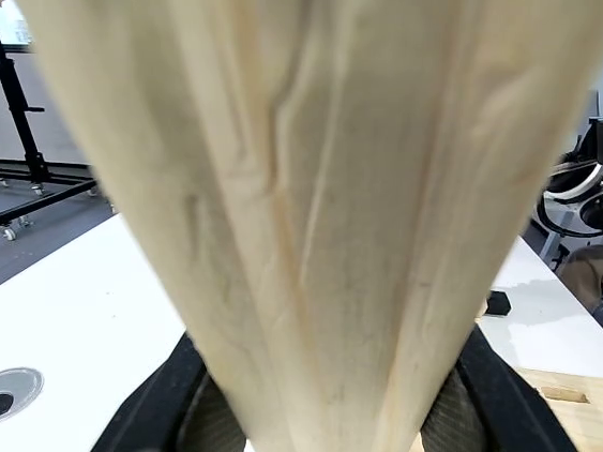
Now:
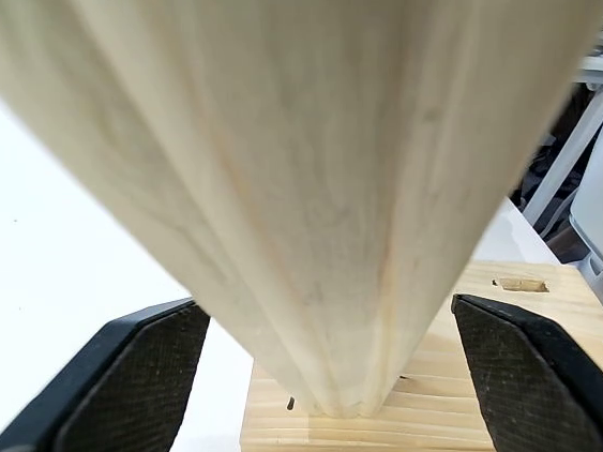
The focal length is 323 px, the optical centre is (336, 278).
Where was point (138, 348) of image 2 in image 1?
on the gripper
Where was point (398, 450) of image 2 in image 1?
out of view
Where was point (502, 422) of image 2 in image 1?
on the gripper
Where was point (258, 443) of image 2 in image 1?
out of view
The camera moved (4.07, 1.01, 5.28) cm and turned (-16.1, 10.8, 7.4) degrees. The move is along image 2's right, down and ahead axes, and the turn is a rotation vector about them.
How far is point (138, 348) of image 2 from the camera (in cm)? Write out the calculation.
In image 1: it moves with the camera, so can't triangulate
Estimated depth ≈ 6.5 cm
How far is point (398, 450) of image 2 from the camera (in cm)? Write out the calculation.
In image 1: out of view, so can't triangulate
Estimated depth ≈ 15.0 cm
